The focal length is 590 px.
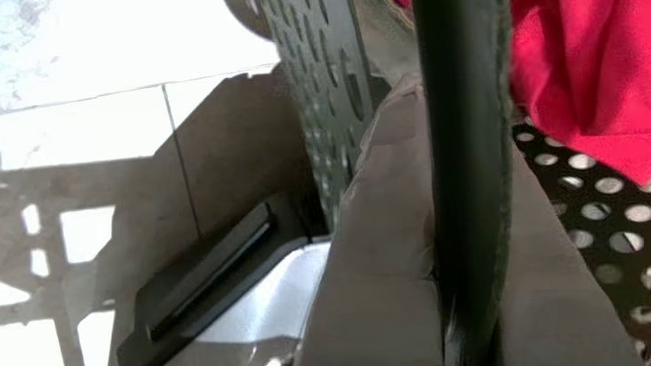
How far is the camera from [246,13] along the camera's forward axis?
57.5 cm

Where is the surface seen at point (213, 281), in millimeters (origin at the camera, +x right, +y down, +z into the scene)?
(-75, 66, 412)

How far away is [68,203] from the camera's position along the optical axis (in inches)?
24.48

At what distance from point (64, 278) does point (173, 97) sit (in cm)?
23.0

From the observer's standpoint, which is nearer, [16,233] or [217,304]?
[217,304]

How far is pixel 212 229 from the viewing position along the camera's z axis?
0.669m

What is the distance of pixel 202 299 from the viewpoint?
412 millimetres

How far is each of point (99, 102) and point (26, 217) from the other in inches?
5.50

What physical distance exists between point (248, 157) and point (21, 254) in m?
0.247

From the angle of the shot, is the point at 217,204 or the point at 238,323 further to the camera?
the point at 217,204

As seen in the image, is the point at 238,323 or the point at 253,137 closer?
the point at 238,323

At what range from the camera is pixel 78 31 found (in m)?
0.558

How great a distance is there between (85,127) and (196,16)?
15.5 cm

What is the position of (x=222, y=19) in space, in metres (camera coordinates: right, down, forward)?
(-0.100, -0.161, 0.575)

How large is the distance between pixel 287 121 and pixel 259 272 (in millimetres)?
278

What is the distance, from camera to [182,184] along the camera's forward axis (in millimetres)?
643

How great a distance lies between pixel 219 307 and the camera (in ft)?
1.304

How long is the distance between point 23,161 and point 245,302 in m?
0.329

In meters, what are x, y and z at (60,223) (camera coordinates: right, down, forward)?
(-0.269, 0.040, 0.629)

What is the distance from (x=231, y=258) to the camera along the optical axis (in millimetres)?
409

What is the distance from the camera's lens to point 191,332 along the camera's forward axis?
16.03 inches
